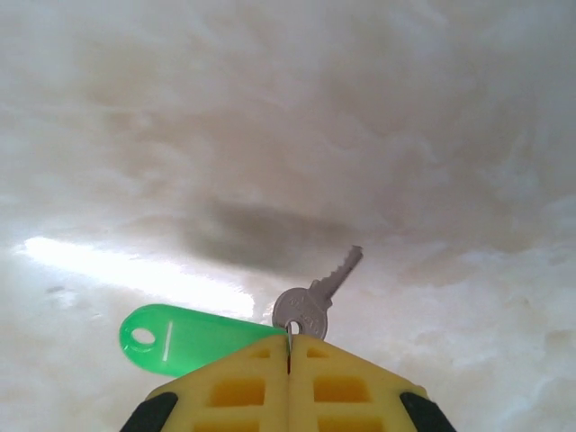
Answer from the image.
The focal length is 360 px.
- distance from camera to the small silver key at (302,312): 5.0 inches
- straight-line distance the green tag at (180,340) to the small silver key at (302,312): 1.8 inches
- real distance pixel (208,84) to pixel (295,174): 1.5 inches
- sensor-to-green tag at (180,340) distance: 3.9 inches
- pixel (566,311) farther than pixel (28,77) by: 1.4 inches
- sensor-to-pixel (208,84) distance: 4.3 inches
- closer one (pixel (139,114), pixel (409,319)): pixel (139,114)
